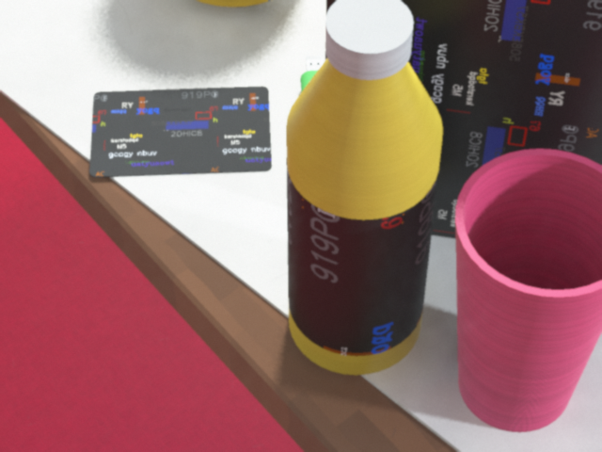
Q: How far back from the lens is the bottle located at column 361, row 193?
A: 54 cm
Q: Find the depth of the cup located at column 537, row 247.
A: 60 cm
Q: How far off is the surface at column 217, row 166 from whoever took this picture?
A: 71 cm
Q: I'd like to know which is nearer the camera: the surface at column 467, row 261 or the card located at column 181, row 132.
A: The surface at column 467, row 261
Q: In terms of distance to the camera, which is greater: the surface at column 339, row 17 or the surface at column 423, row 363?
A: The surface at column 423, row 363
Q: Give me the range from the camera to the surface at column 221, row 422.
A: 162 cm
